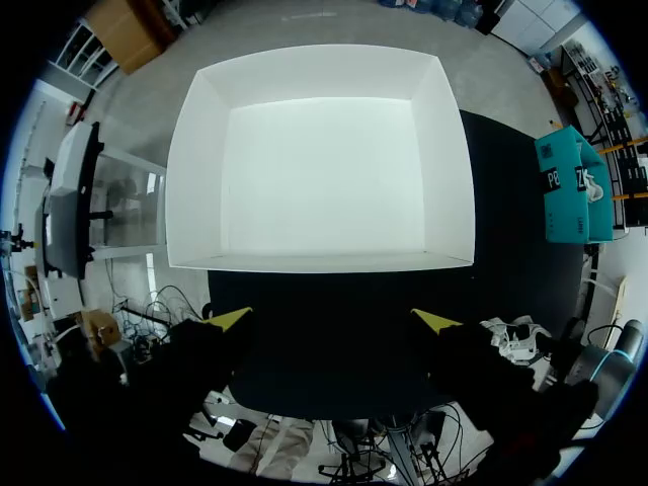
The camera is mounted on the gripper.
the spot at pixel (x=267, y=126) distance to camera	34.6 centimetres
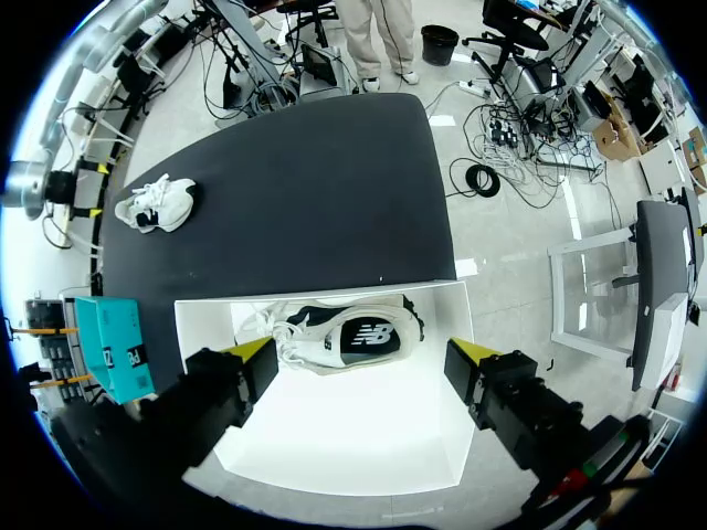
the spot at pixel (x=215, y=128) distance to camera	136.4 centimetres
